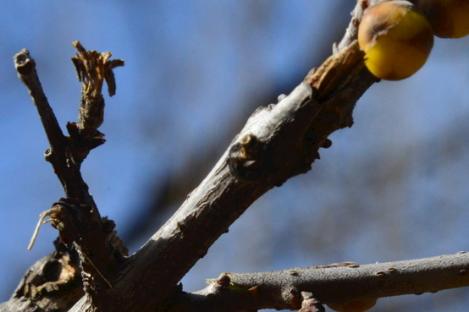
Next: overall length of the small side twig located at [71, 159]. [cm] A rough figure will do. 3 centimetres
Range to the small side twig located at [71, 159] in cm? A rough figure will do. 11 centimetres
